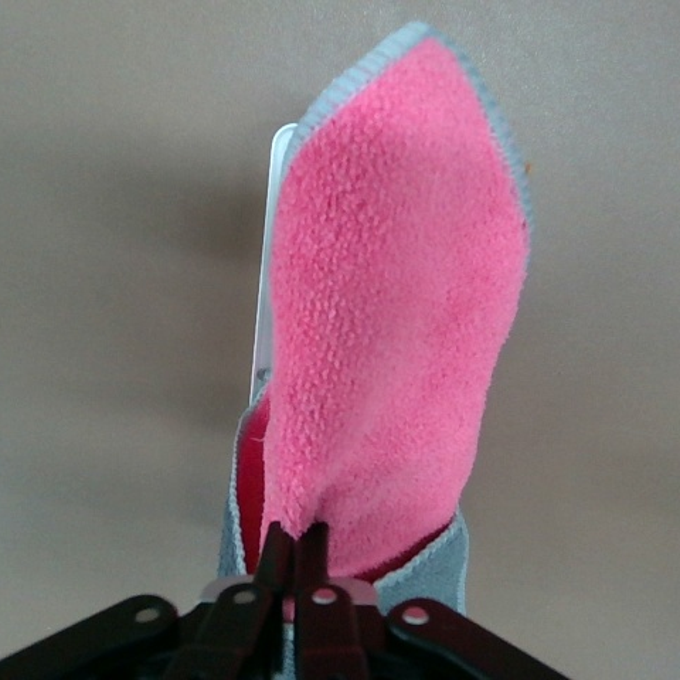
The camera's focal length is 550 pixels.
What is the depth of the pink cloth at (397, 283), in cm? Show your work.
Actual size ~ 15.1 cm
Opposite edges: (387, 561), (407, 52)
Size in pixels = sqrt((407 - 387)**2 + (561 - 52)**2) = 509 px
Distance from the camera = focal length * actual size / size in pixels = 550 * 15.1 / 509 = 16.3 cm
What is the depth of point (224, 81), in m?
0.233
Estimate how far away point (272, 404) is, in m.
0.158
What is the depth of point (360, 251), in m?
0.147
